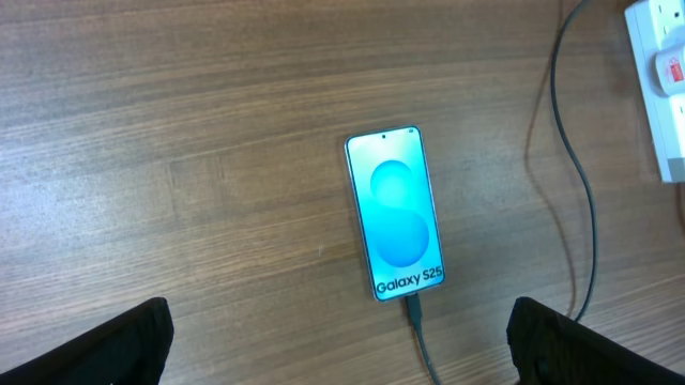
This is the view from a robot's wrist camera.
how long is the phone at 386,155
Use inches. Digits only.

5.7

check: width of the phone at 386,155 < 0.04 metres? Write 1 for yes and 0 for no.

0

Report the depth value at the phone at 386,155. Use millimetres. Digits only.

300

